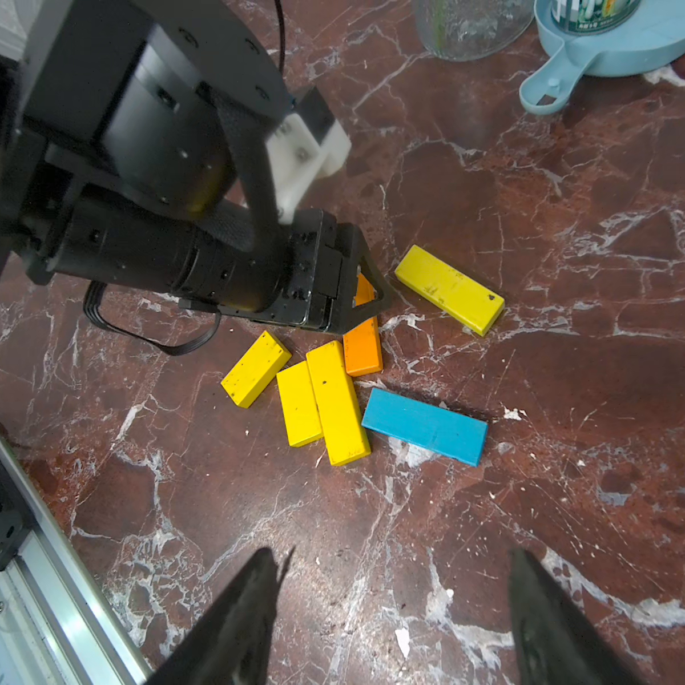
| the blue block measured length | 3.6 in |
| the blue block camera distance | 11.1 in |
